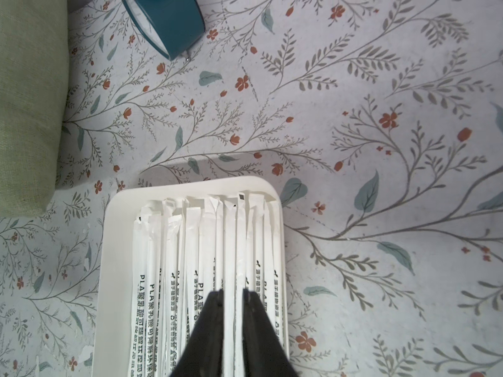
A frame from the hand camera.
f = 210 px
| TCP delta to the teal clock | 66 millimetres to the left; 129 millimetres up; 202 millimetres forward |
